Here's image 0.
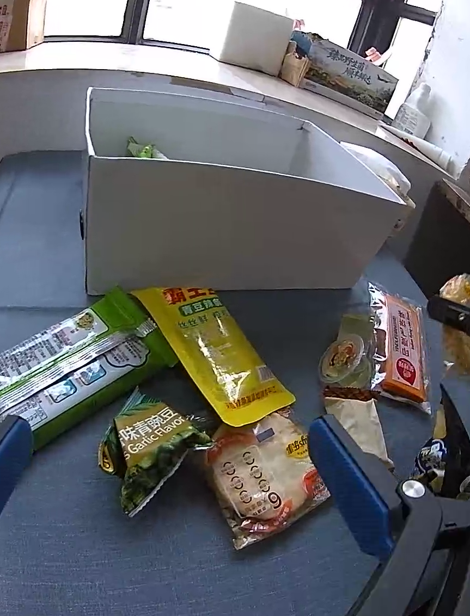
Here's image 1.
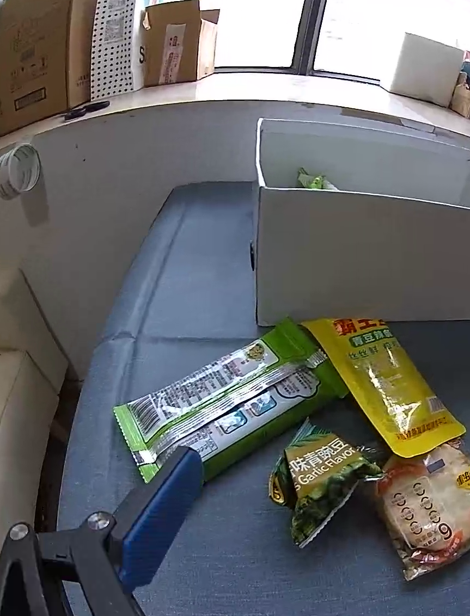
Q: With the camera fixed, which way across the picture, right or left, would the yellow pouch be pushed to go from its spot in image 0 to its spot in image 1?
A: right
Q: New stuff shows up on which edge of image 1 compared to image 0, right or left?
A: left
